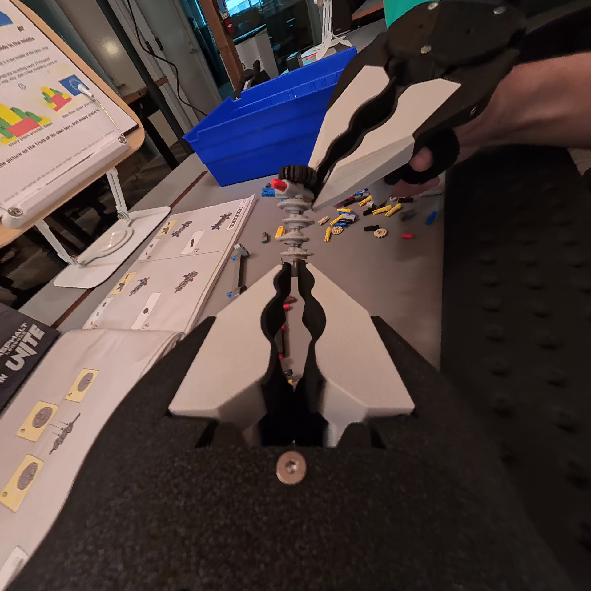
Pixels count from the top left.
[request] Which lies at the greater depth: the point at <507, 448> or the point at <305, 411>? Answer in a sentence.
[reply] I think the point at <305, 411>.
[request] what is distance of the point at <151, 389> to the camera
Give it in centimetres. Tell me briefly.
[reply] 6.9 centimeters, roughly.
[request] From where this photo was taken, how far away is the point at <341, 85>? Give it in centimetres. Tell me briefly.
[reply] Depth: 16.2 centimeters.
